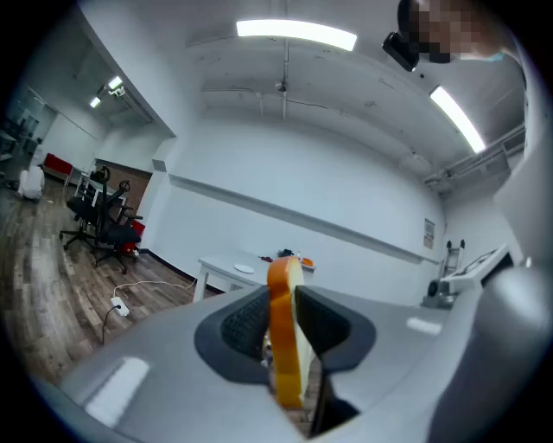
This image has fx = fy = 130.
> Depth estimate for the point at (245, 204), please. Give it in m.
1.769 m.
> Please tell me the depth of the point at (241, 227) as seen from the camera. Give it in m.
1.725 m.
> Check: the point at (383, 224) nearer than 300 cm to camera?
Yes.
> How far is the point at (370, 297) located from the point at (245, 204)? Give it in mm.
2370 mm.
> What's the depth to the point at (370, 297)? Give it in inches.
63.7 in.
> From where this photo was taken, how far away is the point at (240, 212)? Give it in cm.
175.3 cm.
